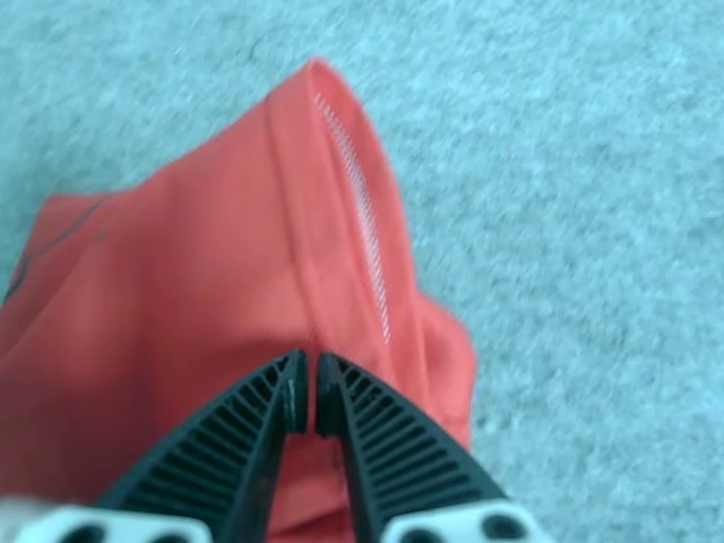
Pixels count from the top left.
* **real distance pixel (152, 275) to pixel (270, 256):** 4.1 centimeters
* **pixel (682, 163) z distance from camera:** 20.6 centimeters
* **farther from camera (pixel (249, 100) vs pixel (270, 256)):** pixel (249, 100)
